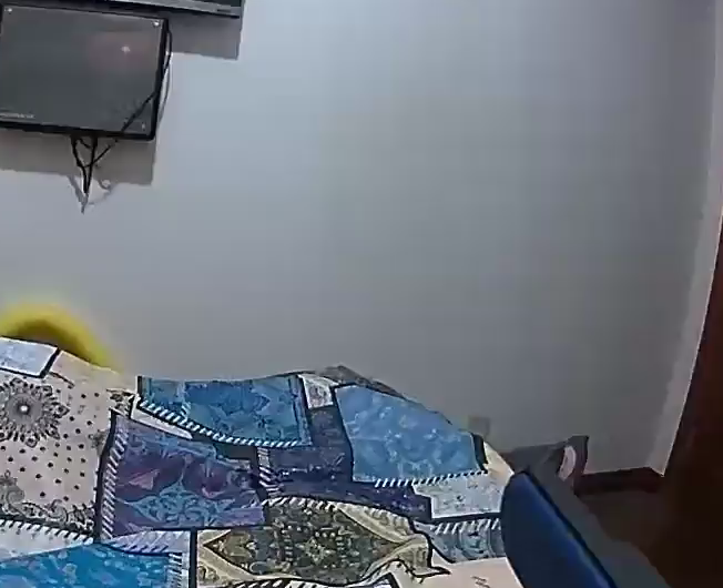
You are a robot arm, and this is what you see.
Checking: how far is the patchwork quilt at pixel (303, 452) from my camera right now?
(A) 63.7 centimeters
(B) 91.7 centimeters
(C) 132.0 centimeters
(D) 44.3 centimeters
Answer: (B)
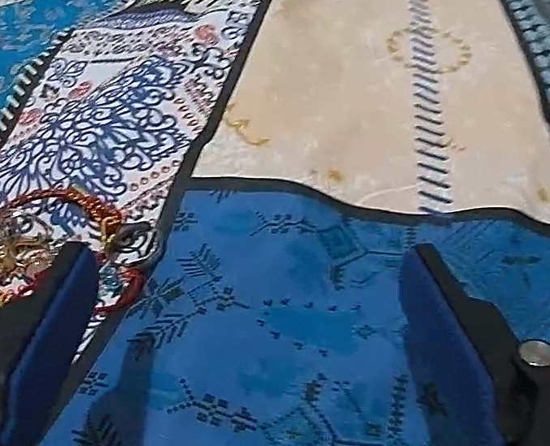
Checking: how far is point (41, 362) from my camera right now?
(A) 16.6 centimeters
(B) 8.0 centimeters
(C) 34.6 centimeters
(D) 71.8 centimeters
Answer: (B)
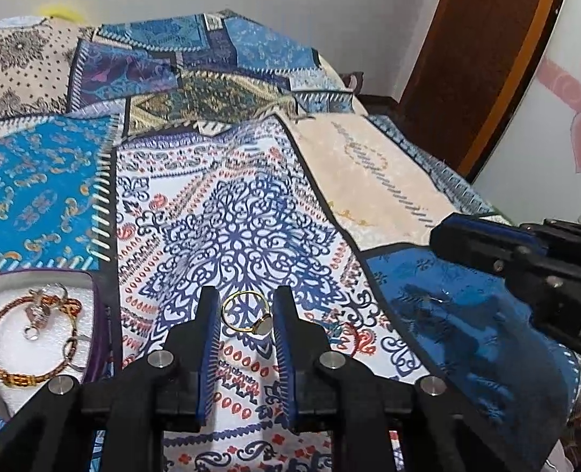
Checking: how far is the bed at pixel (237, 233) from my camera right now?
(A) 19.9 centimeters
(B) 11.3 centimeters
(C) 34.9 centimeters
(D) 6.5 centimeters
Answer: (A)
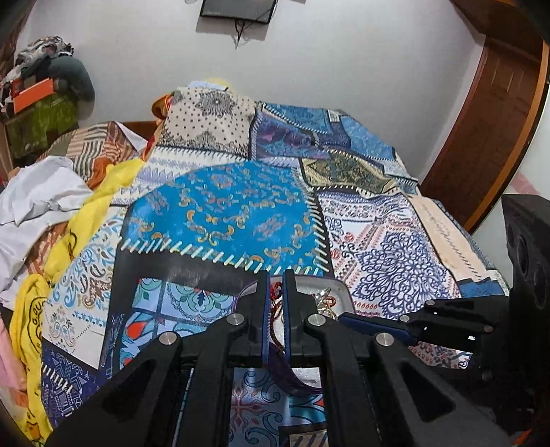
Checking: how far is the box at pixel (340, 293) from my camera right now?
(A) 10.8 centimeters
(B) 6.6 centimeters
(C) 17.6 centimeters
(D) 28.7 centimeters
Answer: (C)
